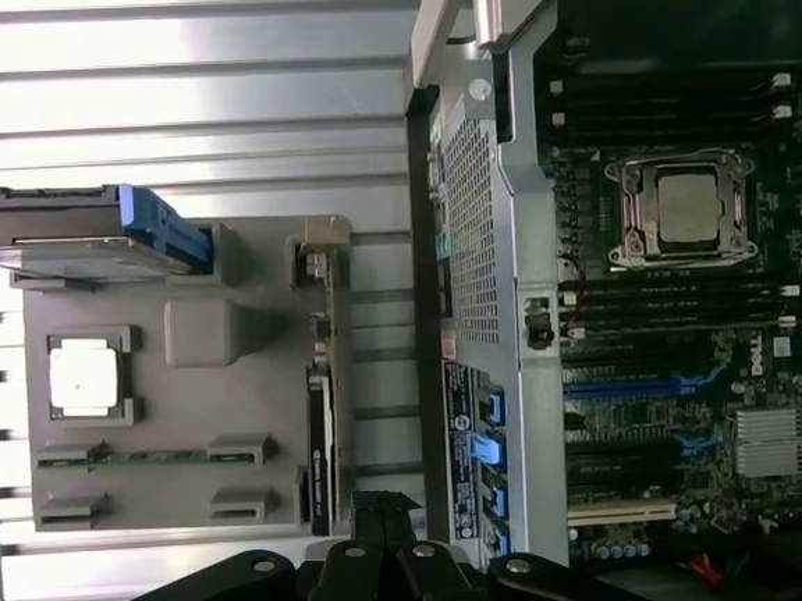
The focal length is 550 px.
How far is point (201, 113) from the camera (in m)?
0.37
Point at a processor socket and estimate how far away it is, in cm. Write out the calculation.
Position in the image: (682, 201)
Edge pixels: (621, 211), (743, 207)
Size in pixels = √((743 − 621)² + (211 − 207)²) = 122 px
Physical size ≈ 8.2 cm
Distance = focal length × physical size ÷ size in pixels = 550 × 8.2 ÷ 122 = 37.0 cm
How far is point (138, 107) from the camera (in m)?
0.37
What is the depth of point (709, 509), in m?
0.37
